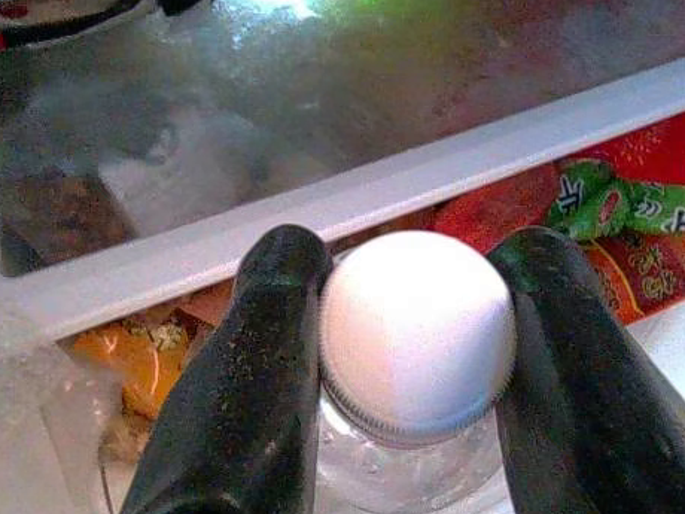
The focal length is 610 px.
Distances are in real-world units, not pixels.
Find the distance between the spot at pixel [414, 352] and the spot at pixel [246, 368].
2.4 cm
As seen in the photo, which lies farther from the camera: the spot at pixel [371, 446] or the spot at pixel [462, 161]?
the spot at pixel [462, 161]
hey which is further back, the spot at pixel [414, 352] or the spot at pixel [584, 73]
the spot at pixel [584, 73]
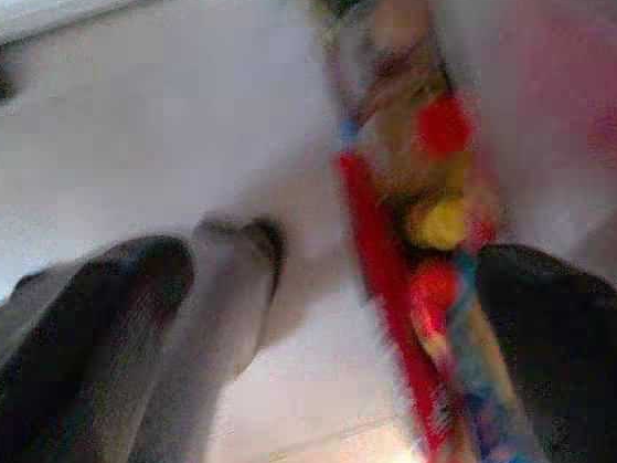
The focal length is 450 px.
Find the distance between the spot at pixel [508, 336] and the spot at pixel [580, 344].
2.4 cm
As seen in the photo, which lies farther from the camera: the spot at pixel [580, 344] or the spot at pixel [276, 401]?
the spot at pixel [276, 401]
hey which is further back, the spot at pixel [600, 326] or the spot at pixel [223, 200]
the spot at pixel [223, 200]
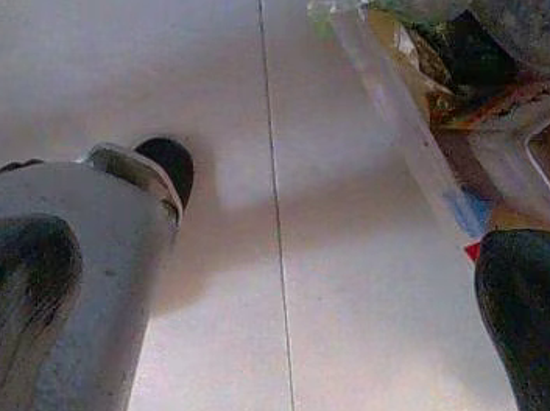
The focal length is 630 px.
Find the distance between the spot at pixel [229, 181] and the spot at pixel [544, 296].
55.1 cm
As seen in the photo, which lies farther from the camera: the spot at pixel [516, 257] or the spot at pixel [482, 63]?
the spot at pixel [482, 63]
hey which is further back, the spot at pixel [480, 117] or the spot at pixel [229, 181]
the spot at pixel [229, 181]
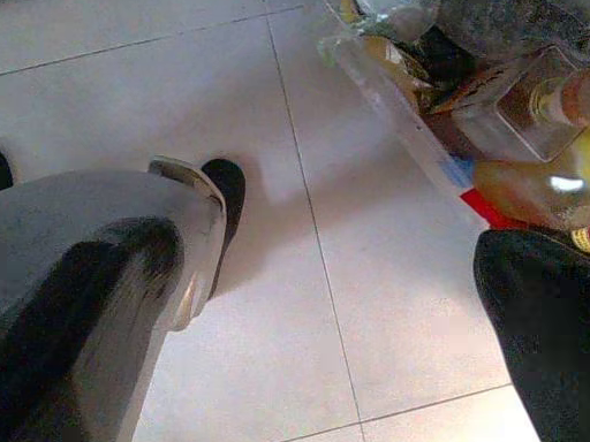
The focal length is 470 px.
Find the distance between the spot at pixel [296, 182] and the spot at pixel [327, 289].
15.5 cm
